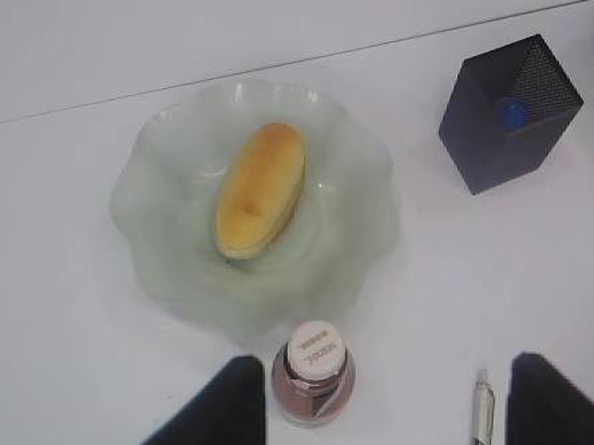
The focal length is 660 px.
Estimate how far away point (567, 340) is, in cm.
54.7
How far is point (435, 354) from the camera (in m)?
0.531
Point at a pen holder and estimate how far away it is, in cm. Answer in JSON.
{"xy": [515, 100], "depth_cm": 57.6}
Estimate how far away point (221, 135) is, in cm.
55.5
